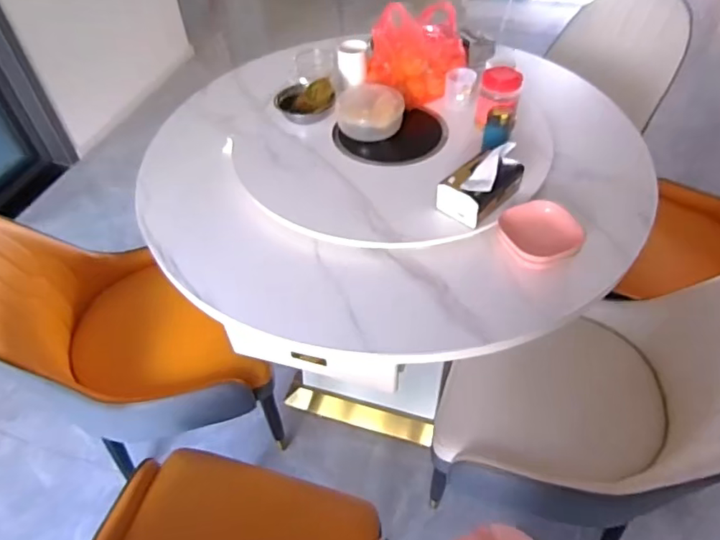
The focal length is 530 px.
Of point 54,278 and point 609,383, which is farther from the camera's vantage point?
point 54,278

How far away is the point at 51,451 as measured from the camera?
1.654 meters

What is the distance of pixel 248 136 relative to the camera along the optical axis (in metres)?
1.309

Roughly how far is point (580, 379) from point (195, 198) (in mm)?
971

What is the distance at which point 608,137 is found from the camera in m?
1.346

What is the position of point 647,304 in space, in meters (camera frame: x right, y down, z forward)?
(0.686, 0.081, 1.271)

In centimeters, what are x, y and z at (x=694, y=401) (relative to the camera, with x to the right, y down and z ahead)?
(69.8, 27.5, 111.3)

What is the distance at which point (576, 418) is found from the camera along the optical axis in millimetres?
1233

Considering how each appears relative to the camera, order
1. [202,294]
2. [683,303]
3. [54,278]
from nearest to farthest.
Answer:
[202,294] < [683,303] < [54,278]

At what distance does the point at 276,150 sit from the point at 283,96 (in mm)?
160

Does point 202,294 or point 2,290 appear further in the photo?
point 2,290

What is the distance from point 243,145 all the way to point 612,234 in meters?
0.842

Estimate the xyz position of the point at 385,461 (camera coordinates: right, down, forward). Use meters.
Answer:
(0.077, 0.574, 1.599)

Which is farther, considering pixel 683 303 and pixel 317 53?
pixel 317 53

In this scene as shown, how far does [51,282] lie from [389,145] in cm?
92.0

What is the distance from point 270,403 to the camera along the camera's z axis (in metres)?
1.495

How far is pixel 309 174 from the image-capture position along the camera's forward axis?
1201 mm

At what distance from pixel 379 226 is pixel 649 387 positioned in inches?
28.49

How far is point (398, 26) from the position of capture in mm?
1340

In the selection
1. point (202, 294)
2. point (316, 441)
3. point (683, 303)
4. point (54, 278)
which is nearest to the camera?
point (202, 294)

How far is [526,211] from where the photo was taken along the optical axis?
1028 millimetres

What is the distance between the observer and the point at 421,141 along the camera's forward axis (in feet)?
4.258

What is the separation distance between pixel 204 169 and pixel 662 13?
145.4cm
